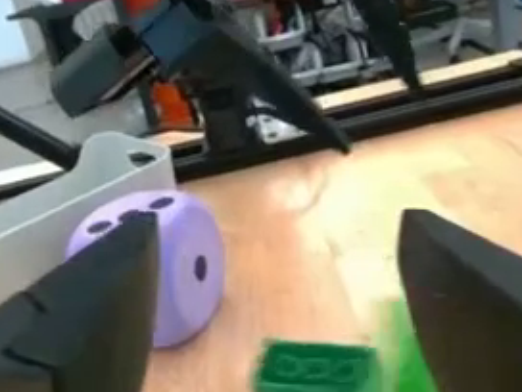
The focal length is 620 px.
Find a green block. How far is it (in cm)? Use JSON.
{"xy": [315, 377], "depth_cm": 31.1}
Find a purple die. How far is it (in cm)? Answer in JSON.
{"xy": [190, 243], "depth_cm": 39.4}
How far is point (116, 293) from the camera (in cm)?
7.6
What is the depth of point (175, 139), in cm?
74.4
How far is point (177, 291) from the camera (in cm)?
38.1
